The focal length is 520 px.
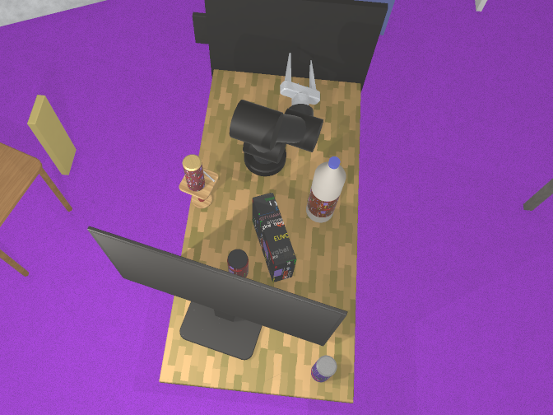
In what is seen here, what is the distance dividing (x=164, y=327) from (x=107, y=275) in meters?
0.39

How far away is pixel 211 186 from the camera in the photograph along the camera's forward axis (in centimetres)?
153.4

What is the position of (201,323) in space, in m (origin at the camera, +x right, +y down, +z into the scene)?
(-0.216, 0.332, 1.477)

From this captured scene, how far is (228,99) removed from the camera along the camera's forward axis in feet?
5.98

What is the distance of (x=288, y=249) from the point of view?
1.42 metres

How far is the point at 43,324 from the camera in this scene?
7.796 ft

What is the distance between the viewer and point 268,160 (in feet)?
5.46

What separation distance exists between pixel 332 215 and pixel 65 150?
1.64 m

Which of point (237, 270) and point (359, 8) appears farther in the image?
point (359, 8)

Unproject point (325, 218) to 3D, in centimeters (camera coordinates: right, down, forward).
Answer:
(15.2, 3.5, 161.6)

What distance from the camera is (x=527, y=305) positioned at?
2538 millimetres

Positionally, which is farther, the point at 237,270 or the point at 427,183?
the point at 427,183

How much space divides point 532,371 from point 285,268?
160.2 centimetres

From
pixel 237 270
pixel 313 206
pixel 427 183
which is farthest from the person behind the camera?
pixel 427 183

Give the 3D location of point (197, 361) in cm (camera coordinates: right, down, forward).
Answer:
(-22.3, 43.0, 144.3)

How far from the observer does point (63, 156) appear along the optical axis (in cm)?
261.5

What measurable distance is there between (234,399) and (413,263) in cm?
108.7

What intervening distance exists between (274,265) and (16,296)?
1609mm

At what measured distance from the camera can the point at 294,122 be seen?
1.50 meters

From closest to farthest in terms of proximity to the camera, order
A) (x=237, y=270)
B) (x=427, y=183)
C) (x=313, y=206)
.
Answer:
(x=237, y=270), (x=313, y=206), (x=427, y=183)

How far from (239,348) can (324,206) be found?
477mm

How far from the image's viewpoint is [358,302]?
2.50 meters
